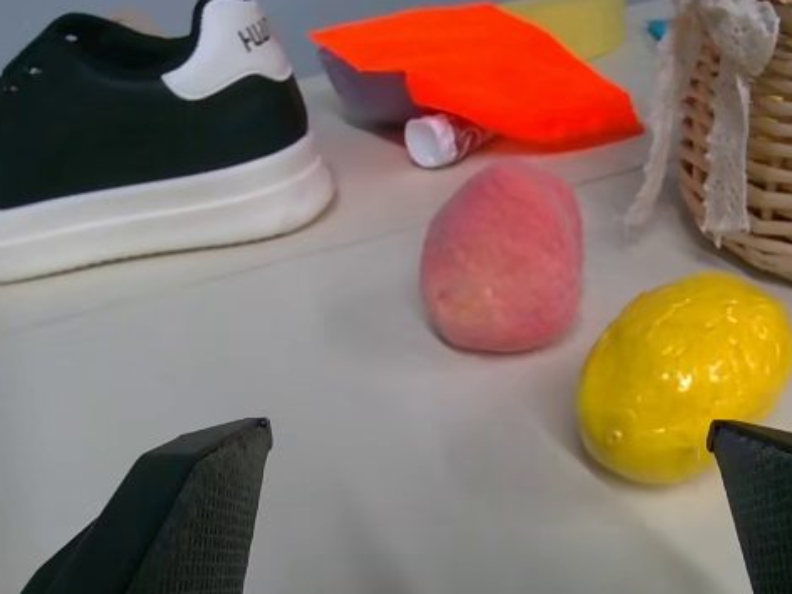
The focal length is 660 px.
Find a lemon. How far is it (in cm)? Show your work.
Pixel: (702, 351)
Edges: (589, 452), (771, 298)
Span in the image = √((771 − 589)² + (452 − 298)²) = 238 px
Actual span ≈ 6.7 cm
Depth = focal length × actual span / span in the image = 660 × 6.7 / 238 = 18.6 cm
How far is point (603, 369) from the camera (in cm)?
17.8
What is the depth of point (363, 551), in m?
0.185
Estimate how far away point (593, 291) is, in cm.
27.7
